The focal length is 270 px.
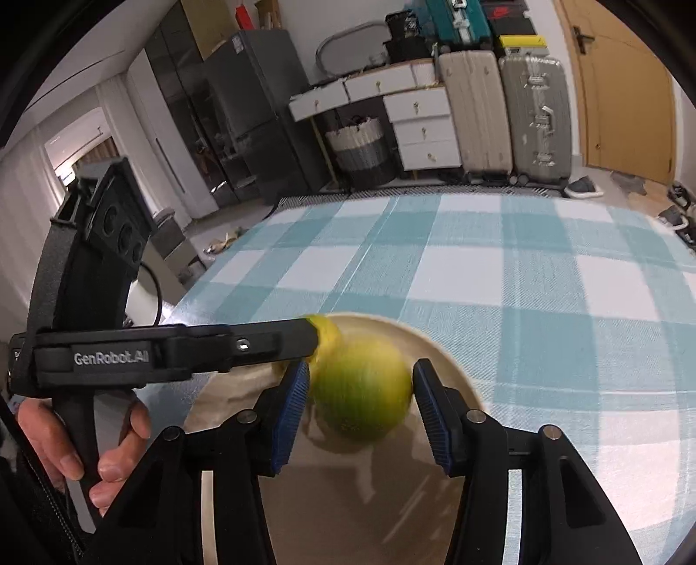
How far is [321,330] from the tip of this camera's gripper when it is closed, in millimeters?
39

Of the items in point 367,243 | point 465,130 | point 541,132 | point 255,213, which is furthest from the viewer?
point 255,213

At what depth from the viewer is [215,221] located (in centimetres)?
251.1

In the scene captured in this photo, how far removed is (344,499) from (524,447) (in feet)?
0.333

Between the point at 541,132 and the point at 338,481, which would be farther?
the point at 541,132

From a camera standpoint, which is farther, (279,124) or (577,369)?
(279,124)

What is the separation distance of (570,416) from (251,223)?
7.492 ft

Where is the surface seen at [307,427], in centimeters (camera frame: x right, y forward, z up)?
(-3.3, 15.3, -8.0)

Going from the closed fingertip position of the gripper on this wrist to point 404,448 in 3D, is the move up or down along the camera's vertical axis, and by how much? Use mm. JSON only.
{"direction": "down", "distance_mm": 43}

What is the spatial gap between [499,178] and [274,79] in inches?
64.26

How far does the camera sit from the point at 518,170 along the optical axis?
1178 millimetres

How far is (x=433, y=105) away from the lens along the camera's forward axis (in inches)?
44.11

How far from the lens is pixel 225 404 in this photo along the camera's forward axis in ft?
0.551

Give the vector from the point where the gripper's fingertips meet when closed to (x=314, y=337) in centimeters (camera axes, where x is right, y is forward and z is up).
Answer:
(-2.6, 1.7, 1.6)

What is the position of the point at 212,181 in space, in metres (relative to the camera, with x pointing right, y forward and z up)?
(-1.610, 2.363, 1.309)

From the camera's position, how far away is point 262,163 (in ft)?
6.049

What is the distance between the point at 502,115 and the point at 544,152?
29.7cm

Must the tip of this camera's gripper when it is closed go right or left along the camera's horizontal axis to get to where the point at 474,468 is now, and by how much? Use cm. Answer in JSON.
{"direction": "right", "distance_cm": 2.8}

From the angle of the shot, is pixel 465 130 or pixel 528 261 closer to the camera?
pixel 528 261

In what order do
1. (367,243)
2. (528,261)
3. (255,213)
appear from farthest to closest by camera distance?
(255,213) > (367,243) > (528,261)

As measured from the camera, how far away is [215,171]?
2.247 metres

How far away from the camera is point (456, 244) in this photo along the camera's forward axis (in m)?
0.244

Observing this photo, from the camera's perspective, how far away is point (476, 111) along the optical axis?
1041 mm

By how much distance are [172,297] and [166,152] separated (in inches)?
96.71

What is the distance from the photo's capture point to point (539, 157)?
104.1 centimetres

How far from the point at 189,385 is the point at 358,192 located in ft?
5.620

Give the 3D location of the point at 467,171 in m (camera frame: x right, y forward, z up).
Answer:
(0.628, 1.349, 0.761)
